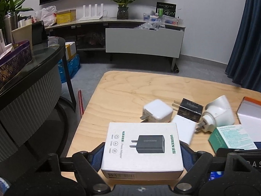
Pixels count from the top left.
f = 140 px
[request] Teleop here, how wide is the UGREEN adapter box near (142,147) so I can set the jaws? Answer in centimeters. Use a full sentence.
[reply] To fit around the UGREEN adapter box near (142,147), the fingers should spread 7.2 cm.
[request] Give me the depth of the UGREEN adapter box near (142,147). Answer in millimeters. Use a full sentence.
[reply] The UGREEN adapter box near (142,147) lies at roughly 130 mm from the camera.
